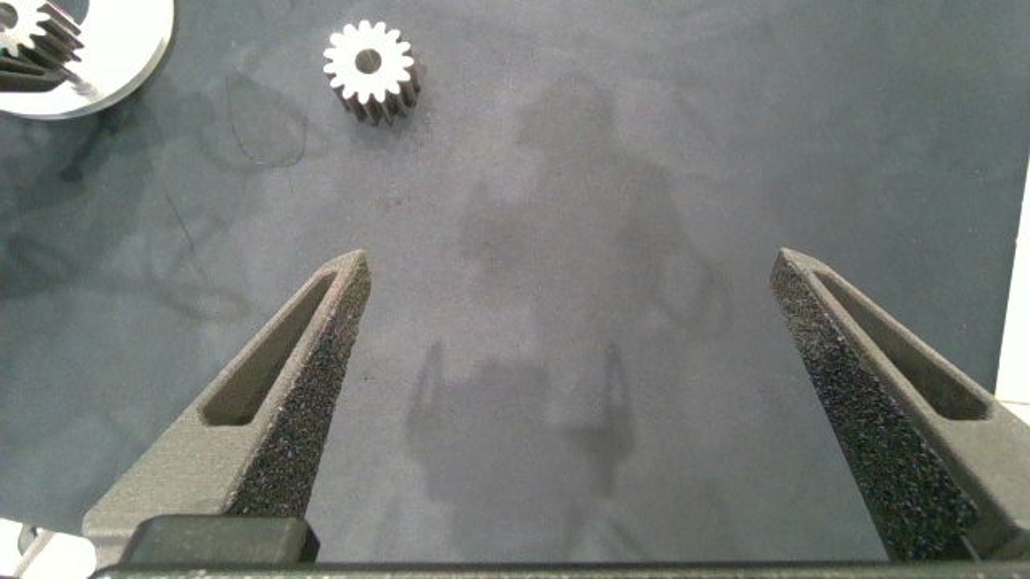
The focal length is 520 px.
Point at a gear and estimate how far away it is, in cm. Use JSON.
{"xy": [370, 69], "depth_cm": 30.5}
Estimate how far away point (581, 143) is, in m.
0.324
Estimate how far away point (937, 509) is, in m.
0.074
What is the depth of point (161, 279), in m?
0.302
